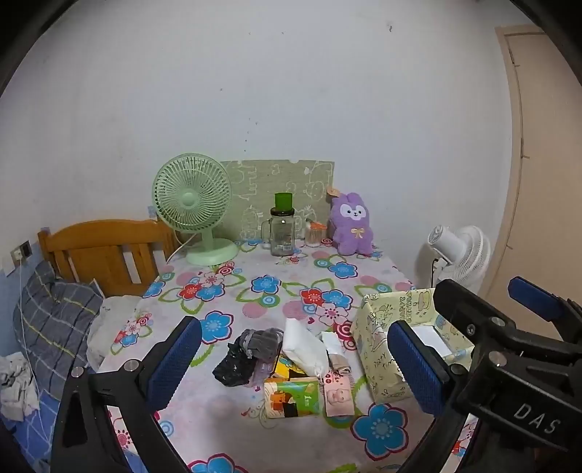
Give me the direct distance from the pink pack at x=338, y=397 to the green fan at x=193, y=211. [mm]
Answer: 504 mm
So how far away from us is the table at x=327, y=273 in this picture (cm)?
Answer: 59.6 cm
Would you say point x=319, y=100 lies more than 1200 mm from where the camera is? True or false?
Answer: false
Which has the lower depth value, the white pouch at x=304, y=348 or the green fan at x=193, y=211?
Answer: the white pouch
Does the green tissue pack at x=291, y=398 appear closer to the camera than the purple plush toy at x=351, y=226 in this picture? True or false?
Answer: true
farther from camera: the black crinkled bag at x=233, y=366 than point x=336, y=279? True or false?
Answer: false
